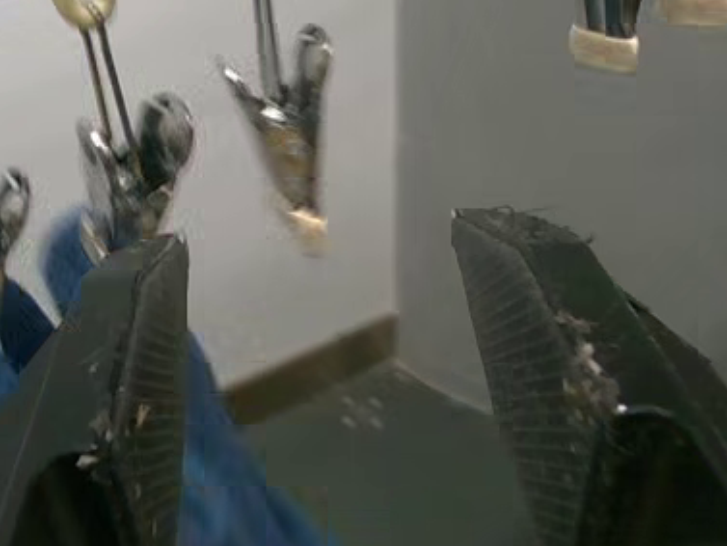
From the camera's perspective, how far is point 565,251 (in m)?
0.09

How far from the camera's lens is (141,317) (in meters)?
0.08

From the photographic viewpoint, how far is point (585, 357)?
0.07m

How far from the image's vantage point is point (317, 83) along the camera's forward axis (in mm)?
151

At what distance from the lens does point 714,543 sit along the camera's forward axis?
0.07m

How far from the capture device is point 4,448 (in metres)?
0.06

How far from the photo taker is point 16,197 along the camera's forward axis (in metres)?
0.17

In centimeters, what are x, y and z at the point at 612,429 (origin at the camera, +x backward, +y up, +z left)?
(-7.1, -1.3, -2.1)

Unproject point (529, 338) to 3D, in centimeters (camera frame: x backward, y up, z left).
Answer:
(-8.3, -0.7, -1.7)

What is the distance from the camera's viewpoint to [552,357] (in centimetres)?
7.8

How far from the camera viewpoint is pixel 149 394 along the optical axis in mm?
75
